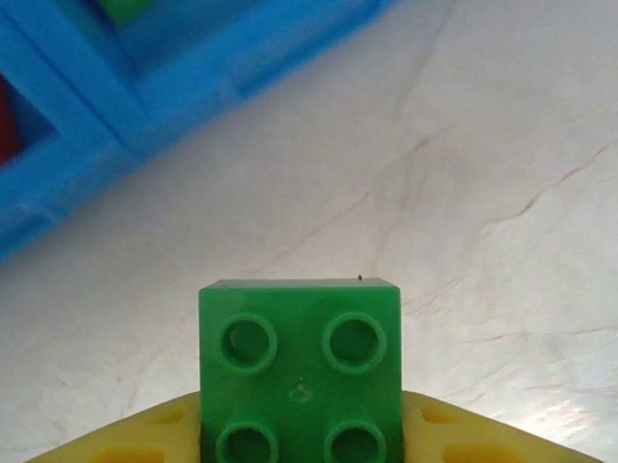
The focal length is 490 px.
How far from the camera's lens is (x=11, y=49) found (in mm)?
128

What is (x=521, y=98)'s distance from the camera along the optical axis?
8.78 inches

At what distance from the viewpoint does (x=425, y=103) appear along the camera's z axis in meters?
0.223

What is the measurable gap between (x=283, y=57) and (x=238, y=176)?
0.057m

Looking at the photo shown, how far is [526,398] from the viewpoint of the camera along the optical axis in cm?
21.4

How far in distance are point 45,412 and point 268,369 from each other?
184 millimetres

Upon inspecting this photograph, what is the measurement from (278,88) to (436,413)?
175 mm

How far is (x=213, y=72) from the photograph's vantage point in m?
0.167

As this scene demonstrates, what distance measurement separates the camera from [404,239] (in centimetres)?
21.8

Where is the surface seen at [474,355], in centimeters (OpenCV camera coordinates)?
(7.2, 5.4, 21.5)

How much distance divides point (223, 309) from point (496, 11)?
21.2 cm

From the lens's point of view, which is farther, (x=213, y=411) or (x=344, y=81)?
(x=344, y=81)

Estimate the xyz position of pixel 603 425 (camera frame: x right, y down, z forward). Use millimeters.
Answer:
(128, 84, 213)

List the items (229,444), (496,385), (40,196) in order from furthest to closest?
(496,385) > (40,196) > (229,444)

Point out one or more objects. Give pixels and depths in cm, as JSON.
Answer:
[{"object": "blue bin", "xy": [92, 146], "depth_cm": 16.0}, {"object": "green lego", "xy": [299, 390], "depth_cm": 7.7}]

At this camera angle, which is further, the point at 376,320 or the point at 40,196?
the point at 40,196

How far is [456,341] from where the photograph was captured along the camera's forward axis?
0.215 metres

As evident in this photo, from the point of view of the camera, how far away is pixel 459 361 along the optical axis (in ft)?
0.705
